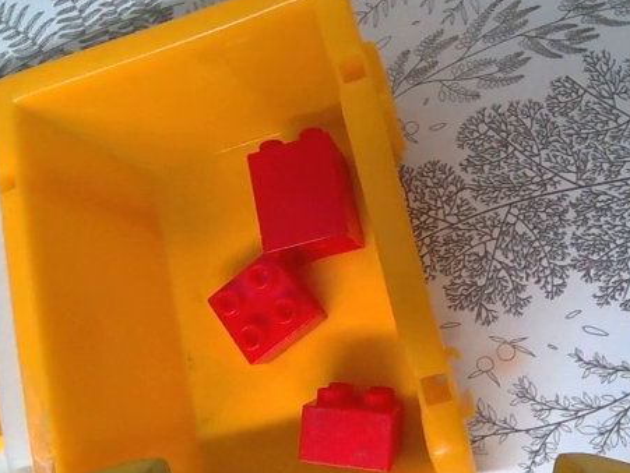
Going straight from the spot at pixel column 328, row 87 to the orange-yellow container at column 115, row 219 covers 94 millimetres.
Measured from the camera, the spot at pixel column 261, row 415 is 218 millimetres away.
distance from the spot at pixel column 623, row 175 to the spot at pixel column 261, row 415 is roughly 169 millimetres
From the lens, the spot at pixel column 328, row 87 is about 201 millimetres away.
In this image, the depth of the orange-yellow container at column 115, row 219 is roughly 212 millimetres.
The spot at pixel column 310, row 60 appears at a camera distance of 185 millimetres.
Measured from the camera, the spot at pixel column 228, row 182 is 239 millimetres away.
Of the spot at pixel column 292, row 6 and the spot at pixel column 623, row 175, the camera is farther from the spot at pixel column 623, row 175.
